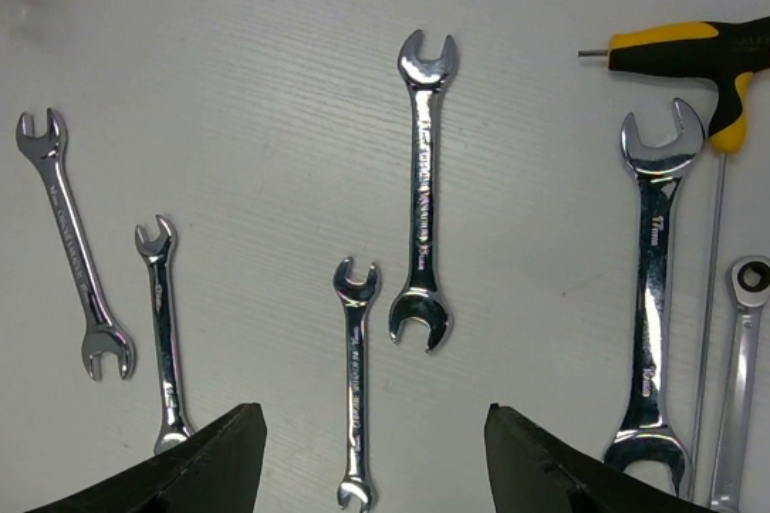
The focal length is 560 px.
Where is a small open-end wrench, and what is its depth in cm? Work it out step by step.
Pixel: (355, 381)
Endpoints: (348, 504), (357, 283)
Size in pixels = √((357 − 348)² + (504 − 283)²) = 221 px
True size ≈ 11.7 cm
Distance from the camera = focal length × true size / size in pixels = 560 × 11.7 / 221 = 29.6 cm
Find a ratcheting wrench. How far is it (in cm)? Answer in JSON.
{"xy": [739, 385], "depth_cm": 24.5}
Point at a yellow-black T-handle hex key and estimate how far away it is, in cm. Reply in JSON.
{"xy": [711, 58], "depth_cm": 23.0}
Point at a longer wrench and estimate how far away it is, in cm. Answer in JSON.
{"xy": [422, 186], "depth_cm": 27.5}
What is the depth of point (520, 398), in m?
0.272
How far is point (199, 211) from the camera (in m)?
0.312
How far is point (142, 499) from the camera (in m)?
0.084
